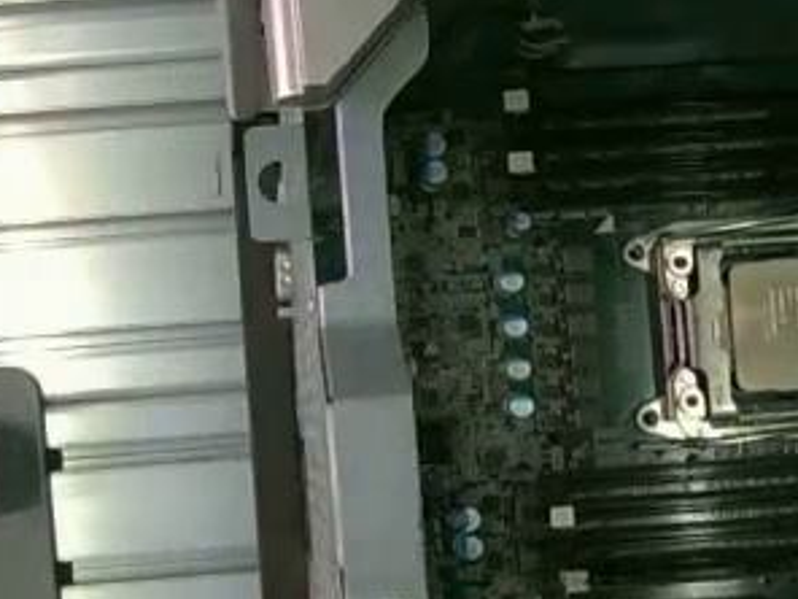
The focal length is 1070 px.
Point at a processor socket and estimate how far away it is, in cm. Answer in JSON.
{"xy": [783, 311], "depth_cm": 35.4}
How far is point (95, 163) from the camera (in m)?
0.376
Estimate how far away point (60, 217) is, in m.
0.375
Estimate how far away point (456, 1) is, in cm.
29.3
